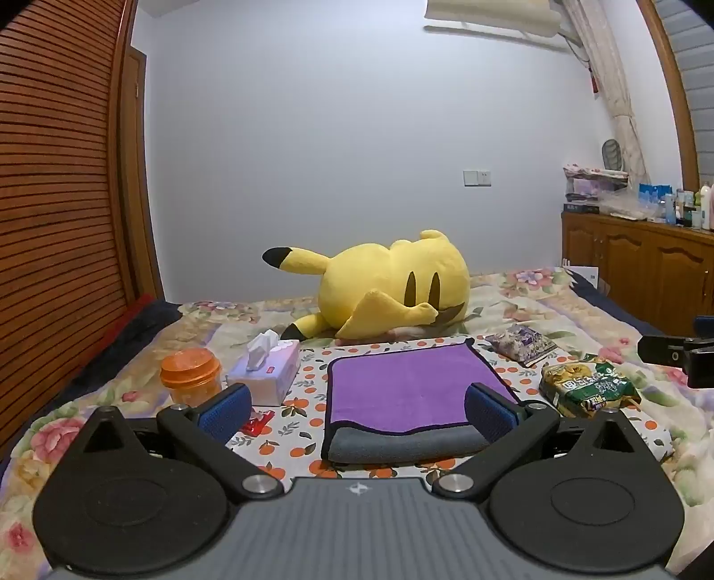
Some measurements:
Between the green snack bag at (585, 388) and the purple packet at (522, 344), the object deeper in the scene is the purple packet.
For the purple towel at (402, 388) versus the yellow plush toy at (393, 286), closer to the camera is the purple towel.
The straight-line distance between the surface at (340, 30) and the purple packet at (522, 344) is 77.4 in.
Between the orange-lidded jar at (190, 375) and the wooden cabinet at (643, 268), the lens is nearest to the orange-lidded jar.
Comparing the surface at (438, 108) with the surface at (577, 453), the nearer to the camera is the surface at (577, 453).
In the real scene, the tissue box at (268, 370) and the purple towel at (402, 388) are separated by 8.7 in, point to point.
